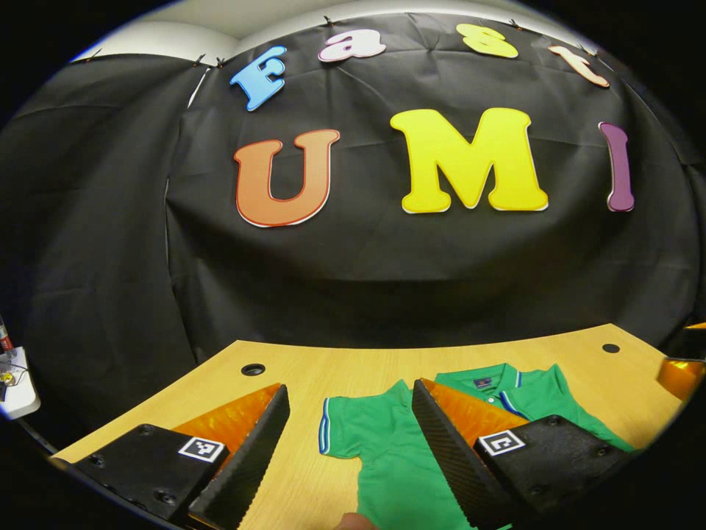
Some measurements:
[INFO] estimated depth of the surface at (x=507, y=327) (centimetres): 48.1
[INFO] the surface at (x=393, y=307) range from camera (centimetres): 54.8
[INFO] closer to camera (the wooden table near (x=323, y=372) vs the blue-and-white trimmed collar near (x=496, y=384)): blue-and-white trimmed collar
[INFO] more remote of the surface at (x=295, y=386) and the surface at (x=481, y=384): surface at (x=295, y=386)
